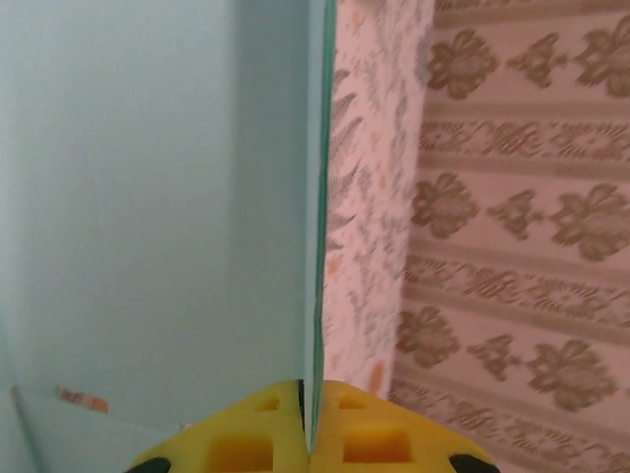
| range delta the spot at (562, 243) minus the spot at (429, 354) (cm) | -7.1 |
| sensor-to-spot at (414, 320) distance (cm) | 48.9 |
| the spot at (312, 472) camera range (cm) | 5.9 |
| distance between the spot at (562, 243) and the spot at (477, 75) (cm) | 18.0 |
